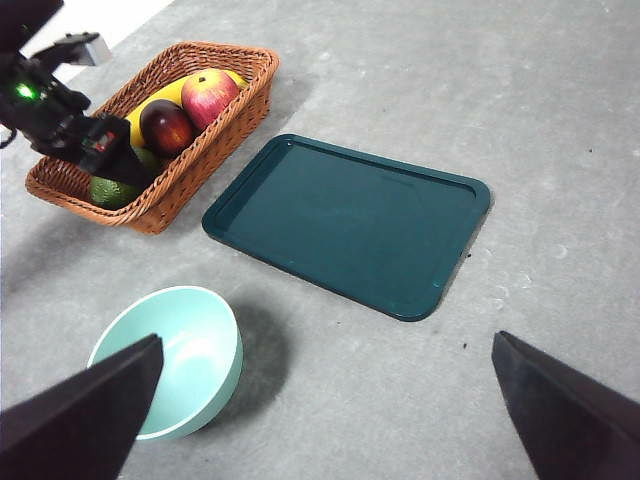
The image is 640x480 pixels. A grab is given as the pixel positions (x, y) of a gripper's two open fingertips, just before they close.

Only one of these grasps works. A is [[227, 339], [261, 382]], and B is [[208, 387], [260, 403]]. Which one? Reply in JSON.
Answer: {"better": "B", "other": "slips"}

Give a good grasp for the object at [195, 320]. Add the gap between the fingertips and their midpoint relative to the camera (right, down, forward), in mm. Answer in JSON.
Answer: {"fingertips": [[198, 338], [217, 281]], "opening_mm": 54, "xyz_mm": [-101, 59, 381]}

